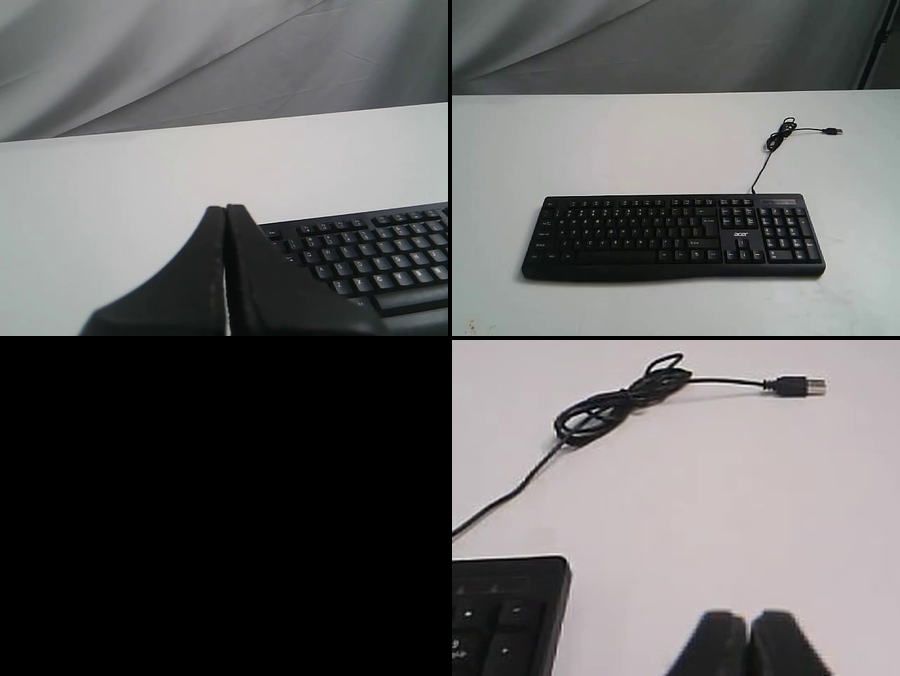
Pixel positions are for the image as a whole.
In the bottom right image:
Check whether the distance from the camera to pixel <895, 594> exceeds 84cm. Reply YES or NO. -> NO
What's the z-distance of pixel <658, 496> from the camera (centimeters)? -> 45.5cm
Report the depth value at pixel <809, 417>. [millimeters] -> 514mm
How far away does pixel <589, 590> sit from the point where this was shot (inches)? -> 15.6in
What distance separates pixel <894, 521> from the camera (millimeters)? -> 421mm
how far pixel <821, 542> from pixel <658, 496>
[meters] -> 0.097m
